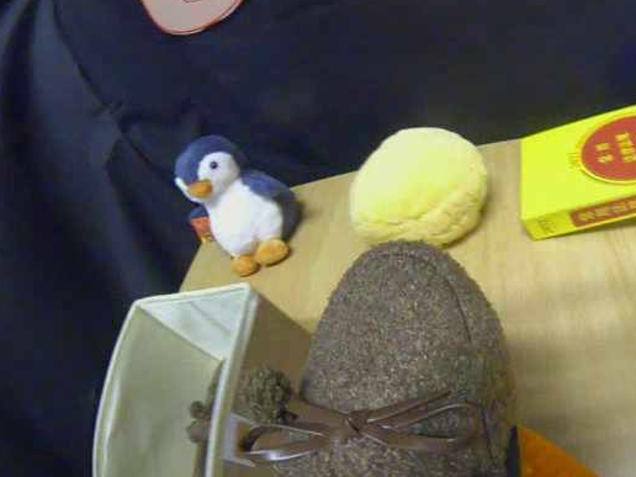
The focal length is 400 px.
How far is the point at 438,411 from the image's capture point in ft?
0.35

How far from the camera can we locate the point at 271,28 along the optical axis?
1.981 feet

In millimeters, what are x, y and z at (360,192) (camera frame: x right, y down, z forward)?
(46, -58, 452)

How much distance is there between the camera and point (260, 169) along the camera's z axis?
0.90 metres

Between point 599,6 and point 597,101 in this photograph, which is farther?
point 597,101

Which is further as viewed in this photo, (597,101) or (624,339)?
(597,101)

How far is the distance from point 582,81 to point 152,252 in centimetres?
99.9

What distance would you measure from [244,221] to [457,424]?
0.50 m

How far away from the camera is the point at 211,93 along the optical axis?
0.78 metres

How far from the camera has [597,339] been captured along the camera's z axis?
0.28m

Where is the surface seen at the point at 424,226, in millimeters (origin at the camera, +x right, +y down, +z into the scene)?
(112, -15, 417)

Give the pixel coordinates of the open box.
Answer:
(173,412)

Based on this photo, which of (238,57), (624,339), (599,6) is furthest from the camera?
(238,57)

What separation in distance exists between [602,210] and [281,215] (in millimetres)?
428

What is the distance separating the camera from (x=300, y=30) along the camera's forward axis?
1.925 feet

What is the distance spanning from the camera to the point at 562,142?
42.4 centimetres

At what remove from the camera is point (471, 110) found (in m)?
0.58

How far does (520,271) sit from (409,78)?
0.40m
